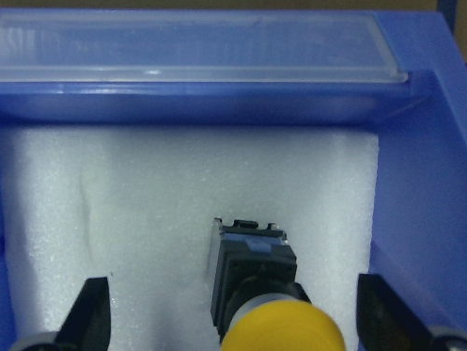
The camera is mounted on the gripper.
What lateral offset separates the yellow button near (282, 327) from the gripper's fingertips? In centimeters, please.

In the left-right direction, the yellow button near (282, 327) is displaced from the claw by 1.3 centimeters right.

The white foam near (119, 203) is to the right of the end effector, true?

No.

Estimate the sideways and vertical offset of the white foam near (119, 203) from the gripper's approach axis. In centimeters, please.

The alignment correction needed for the white foam near (119, 203) in gripper coordinates is 4.8 centimeters left and 2.0 centimeters up.

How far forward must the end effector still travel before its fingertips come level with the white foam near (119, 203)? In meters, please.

In the pointing direction, the distance still to close between the jaws and the white foam near (119, 203) is 0.042 meters.

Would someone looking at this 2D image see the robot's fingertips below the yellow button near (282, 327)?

No.

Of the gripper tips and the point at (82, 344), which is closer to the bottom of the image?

The point at (82, 344) is nearer the bottom of the image than the gripper tips.

